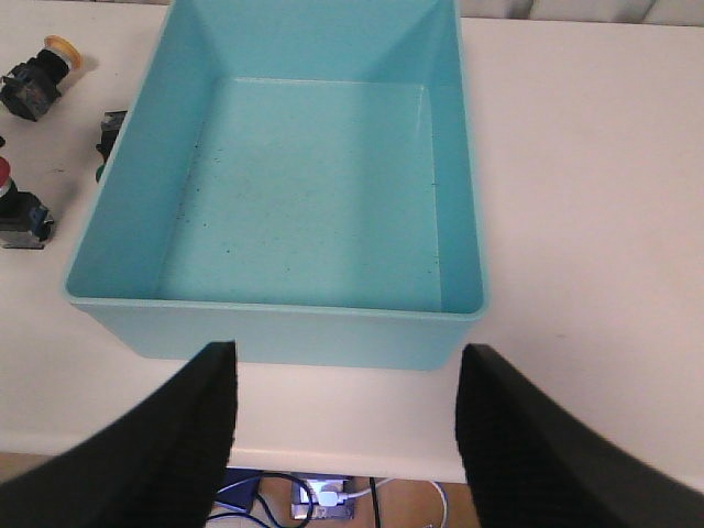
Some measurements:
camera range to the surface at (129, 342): 35.7 centimeters
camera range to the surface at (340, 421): 36.2 centimeters
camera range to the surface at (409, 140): 50.0 centimeters
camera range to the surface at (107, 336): 39.4 centimeters
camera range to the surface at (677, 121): 52.2 centimeters
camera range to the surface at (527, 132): 51.1 centimeters
